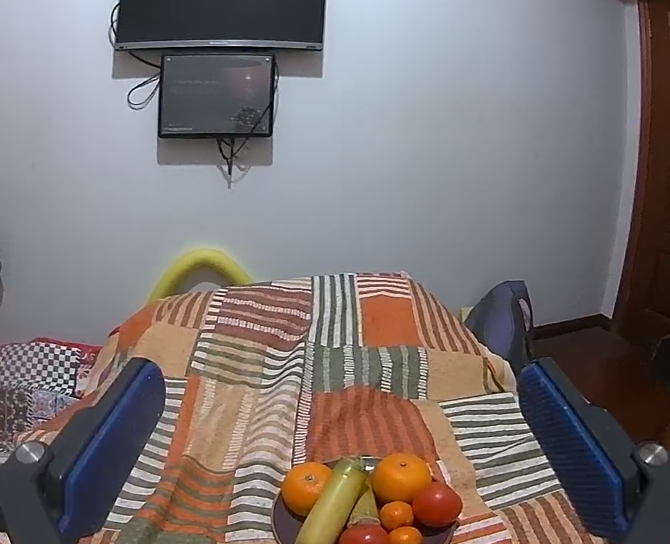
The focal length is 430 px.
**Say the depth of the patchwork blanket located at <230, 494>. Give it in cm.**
43.9 cm.

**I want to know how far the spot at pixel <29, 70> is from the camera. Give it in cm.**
112.9 cm.

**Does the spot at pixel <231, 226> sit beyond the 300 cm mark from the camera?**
No.

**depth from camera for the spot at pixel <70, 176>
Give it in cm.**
129.4 cm.

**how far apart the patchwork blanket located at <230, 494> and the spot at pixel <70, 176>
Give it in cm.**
132.1 cm.

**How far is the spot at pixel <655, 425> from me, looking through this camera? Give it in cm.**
131.6 cm.

